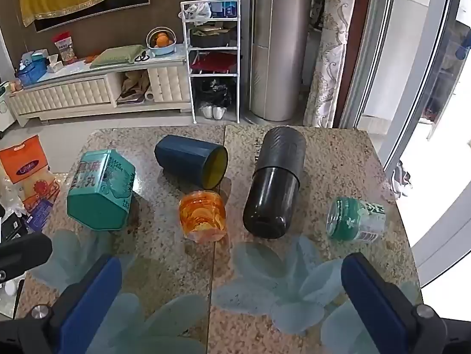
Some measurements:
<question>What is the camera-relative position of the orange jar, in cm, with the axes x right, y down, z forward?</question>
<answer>[-4.3, 4.0, 34.9]</answer>
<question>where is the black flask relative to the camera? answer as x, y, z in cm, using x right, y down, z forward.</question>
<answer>[5.3, 2.7, 35.4]</answer>
